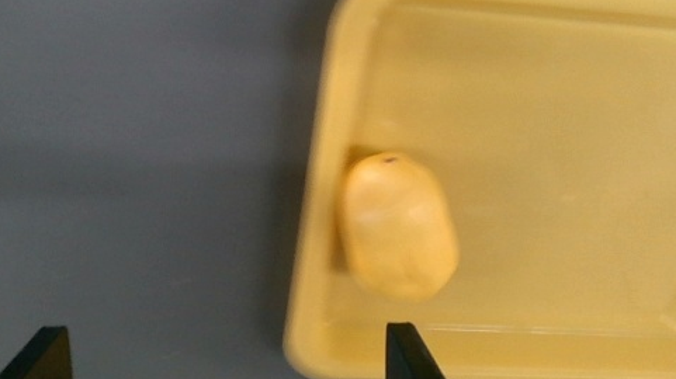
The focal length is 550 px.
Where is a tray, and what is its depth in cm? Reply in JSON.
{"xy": [541, 80], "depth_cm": 29.6}
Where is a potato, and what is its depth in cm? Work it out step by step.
Position in the image: (397, 225)
Endpoints: (378, 153), (412, 299)
Apparent size = sqrt((412 - 378)^2 + (299 - 153)^2) = 150 px
Physical size: about 8.2 cm
Distance from the camera = focal length * physical size / apparent size = 550 * 8.2 / 150 = 30.1 cm
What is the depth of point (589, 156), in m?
0.317
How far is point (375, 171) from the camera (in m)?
0.283
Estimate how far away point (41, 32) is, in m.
0.278
